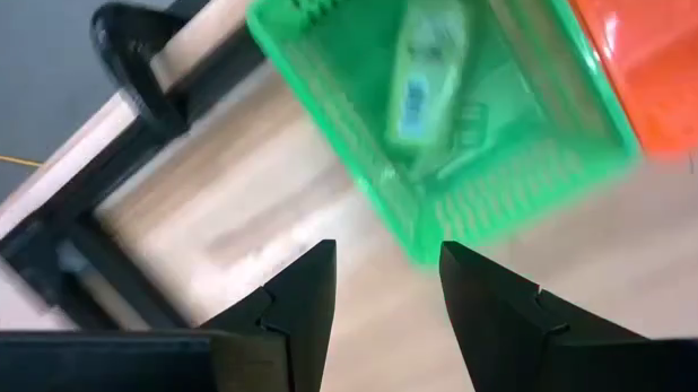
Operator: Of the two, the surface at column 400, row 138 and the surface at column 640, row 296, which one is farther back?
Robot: the surface at column 640, row 296
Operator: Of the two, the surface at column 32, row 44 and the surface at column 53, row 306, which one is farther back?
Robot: the surface at column 32, row 44
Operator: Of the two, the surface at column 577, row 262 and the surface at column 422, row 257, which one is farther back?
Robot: the surface at column 577, row 262
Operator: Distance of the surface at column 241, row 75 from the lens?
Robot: 21.4 centimetres
